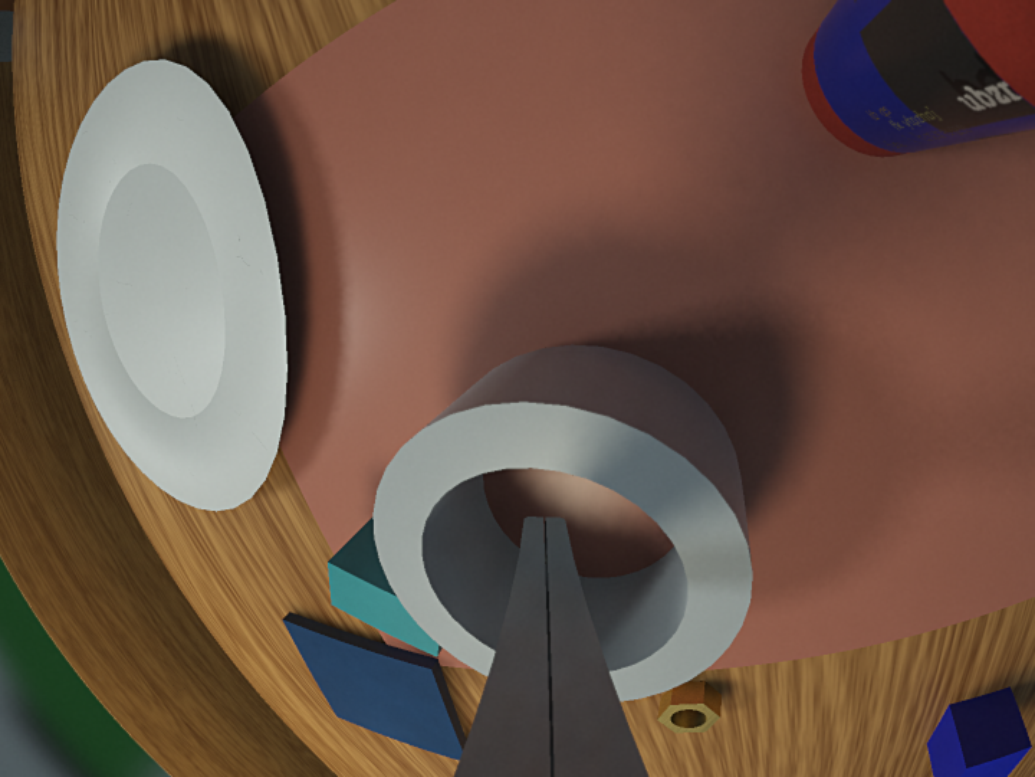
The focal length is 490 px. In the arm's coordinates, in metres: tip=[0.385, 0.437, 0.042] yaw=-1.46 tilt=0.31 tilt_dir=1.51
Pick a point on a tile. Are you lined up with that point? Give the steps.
Tile: pixel (380, 687)
Where the gripper would land: (570, 466)
Error right in the image ~ -0.099 m
Error up in the image ~ -0.177 m
Image right, in the arm's axes = (cos(yaw), sin(yaw)) = (cos(-1.46), sin(-1.46)) = (0.111, -0.994)
Image up, in the arm's axes = (-sin(yaw), cos(yaw)) = (0.994, 0.111)
Move = error right * image right + error up * image up = -0.099 * (0.111, -0.994) + (-0.177) * (0.994, 0.111) = (-0.187, 0.079) m
New position = tip + move = (0.385, 0.437) + (-0.187, 0.079) = (0.198, 0.516) m
Length of the move = sqrt((-0.187)**2 + 0.079**2) = 0.203 m
Lined up (within 0.02 m)? 0.203 >= 0.02, so no
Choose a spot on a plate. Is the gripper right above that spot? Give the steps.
Plate: pixel (174, 285)
Where the gripper would land: (570, 466)
Error right in the image ~ -0.198 m
Error up in the image ~ 0.055 m
Image right, in the arm's axes = (cos(yaw), sin(yaw)) = (cos(-1.46), sin(-1.46)) = (0.111, -0.994)
Image up, in the arm's axes = (-sin(yaw), cos(yaw)) = (0.994, 0.111)
Move = error right * image right + error up * image up = -0.198 * (0.111, -0.994) + 0.055 * (0.994, 0.111) = (0.033, 0.203) m
New position = tip + move = (0.385, 0.437) + (0.033, 0.203) = (0.418, 0.640) m
Length of the move = sqrt(0.033**2 + 0.203**2) = 0.206 m
Lined up (within 0.02 m)? 0.206 >= 0.02, so no
